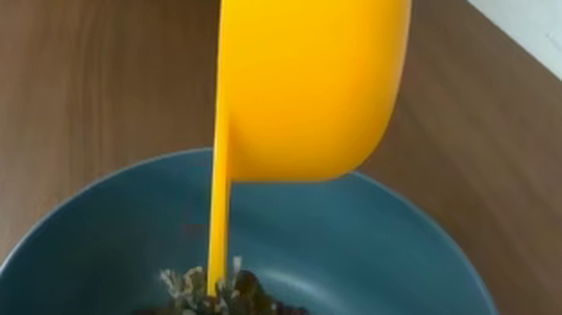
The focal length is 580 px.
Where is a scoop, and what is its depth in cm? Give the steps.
Pixel: (314, 17)
Edge pixels: (217, 68), (399, 81)
Size in the image = √((399 − 217)² + (81 − 68)²) = 182 px
True size ≈ 3.2 cm
Depth = focal length × true size ÷ size in the image = 580 × 3.2 ÷ 182 = 10.2 cm
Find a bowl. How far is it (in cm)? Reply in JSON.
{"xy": [446, 285], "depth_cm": 21.0}
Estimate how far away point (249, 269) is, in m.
0.275
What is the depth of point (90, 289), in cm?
24.1
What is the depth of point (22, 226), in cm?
35.7
